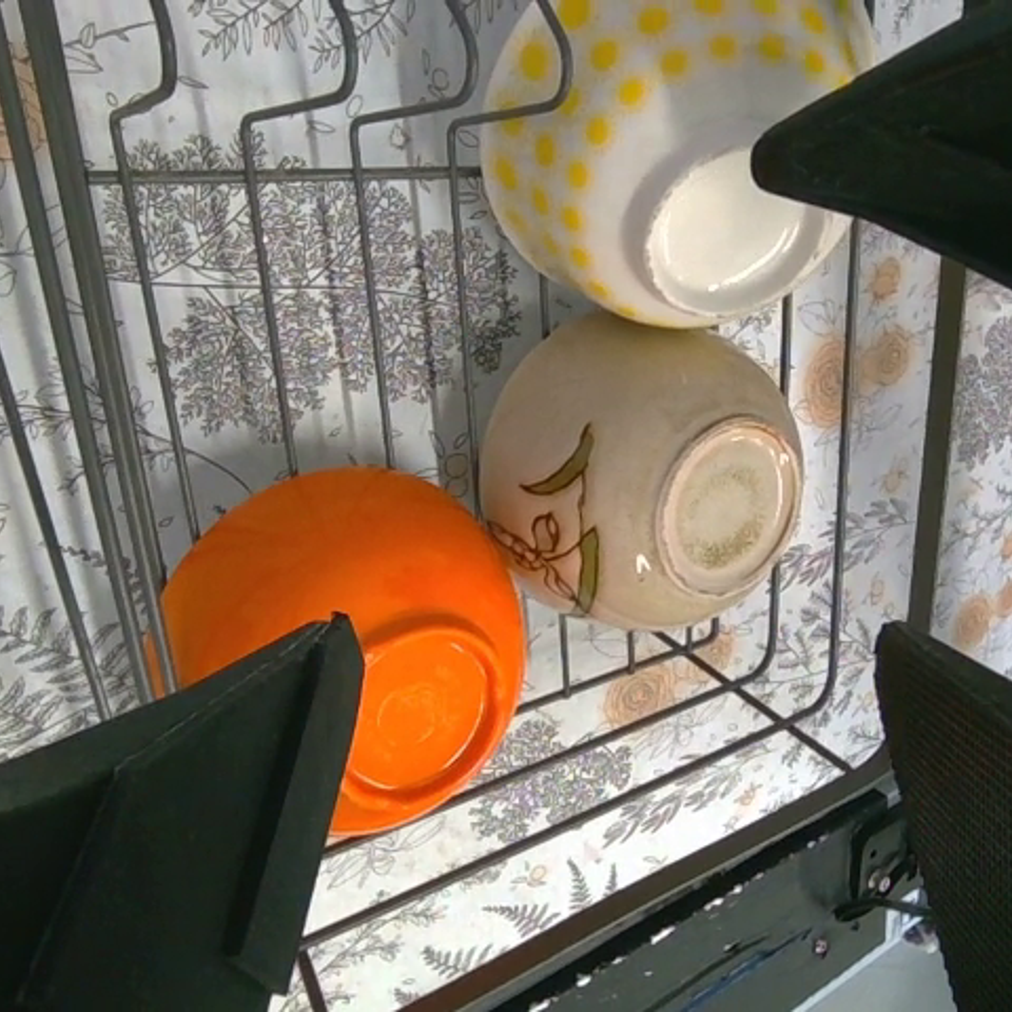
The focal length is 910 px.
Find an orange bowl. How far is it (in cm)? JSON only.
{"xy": [355, 542], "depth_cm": 24.8}
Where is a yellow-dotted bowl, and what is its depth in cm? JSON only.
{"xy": [635, 211], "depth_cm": 23.8}
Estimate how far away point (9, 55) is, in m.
0.222
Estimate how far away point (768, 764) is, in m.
0.482
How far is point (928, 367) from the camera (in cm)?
47.4
